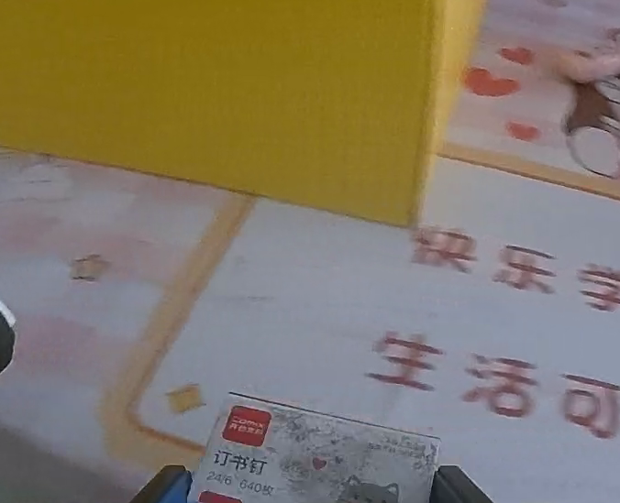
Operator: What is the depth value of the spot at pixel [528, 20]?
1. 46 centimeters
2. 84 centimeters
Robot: 1. 46 centimeters
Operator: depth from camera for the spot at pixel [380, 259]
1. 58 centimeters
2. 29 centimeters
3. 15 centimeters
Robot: 2. 29 centimeters
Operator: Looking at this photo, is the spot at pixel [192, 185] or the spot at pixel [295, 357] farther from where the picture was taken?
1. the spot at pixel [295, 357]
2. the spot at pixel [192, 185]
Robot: 2. the spot at pixel [192, 185]
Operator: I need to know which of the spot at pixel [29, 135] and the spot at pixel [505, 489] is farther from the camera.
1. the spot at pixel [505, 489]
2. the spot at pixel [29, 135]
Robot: 2. the spot at pixel [29, 135]
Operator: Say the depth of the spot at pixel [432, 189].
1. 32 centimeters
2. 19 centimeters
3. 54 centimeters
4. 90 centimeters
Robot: 1. 32 centimeters
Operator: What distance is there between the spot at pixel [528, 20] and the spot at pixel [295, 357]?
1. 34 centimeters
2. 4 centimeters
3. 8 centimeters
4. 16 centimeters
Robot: 1. 34 centimeters
